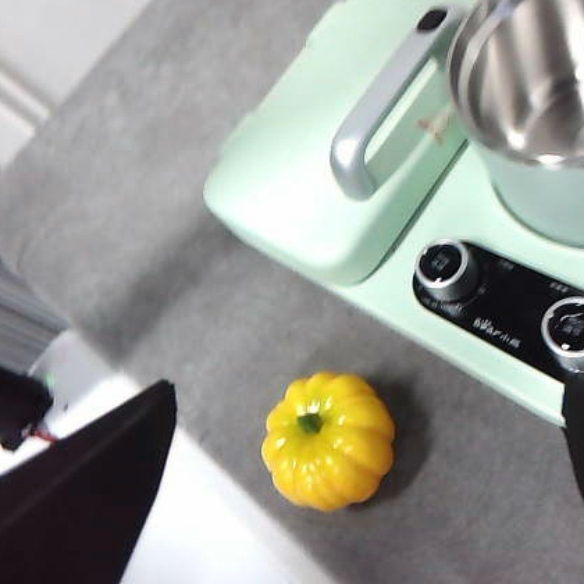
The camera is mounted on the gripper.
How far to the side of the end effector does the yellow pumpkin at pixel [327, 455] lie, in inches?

Left 1.0 in

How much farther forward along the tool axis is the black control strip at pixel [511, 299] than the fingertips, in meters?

0.213 m

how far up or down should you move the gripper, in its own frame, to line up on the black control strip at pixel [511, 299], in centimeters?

Down 8.2 cm

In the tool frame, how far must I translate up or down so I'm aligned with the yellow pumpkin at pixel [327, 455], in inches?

Down 6.7 in

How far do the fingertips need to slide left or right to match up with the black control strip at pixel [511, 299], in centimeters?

Right 7.9 cm

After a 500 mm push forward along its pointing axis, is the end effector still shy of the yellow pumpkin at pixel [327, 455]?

No

